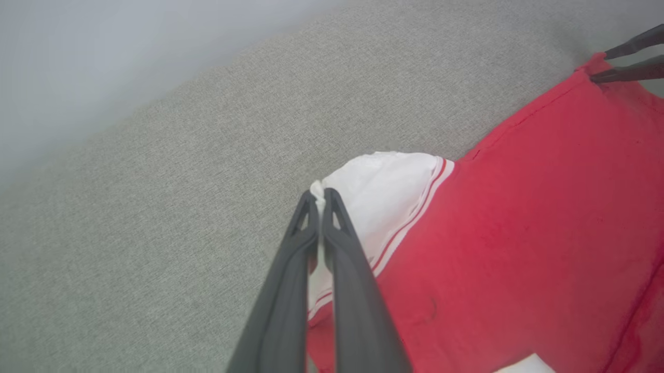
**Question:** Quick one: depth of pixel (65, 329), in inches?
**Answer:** 7.6 in.

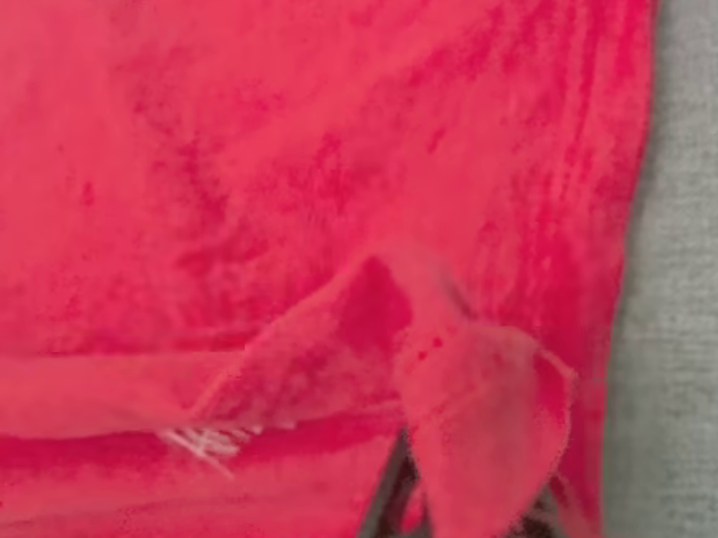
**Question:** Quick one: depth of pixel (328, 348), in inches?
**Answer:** 5.7 in.

